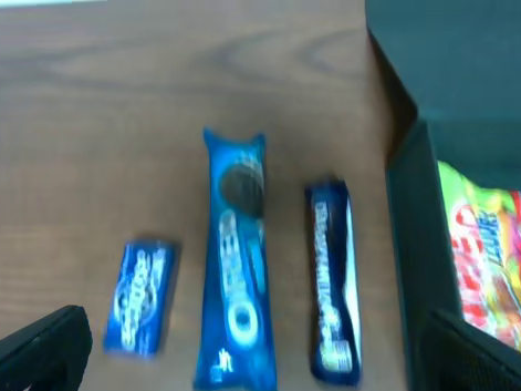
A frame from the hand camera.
> what's the x/y/z offset of the blue Cadbury Dairy Milk bar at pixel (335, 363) from the fingertips in centimeters? camera axes: x forward, y right, z down
13.5, 5.5, 7.2
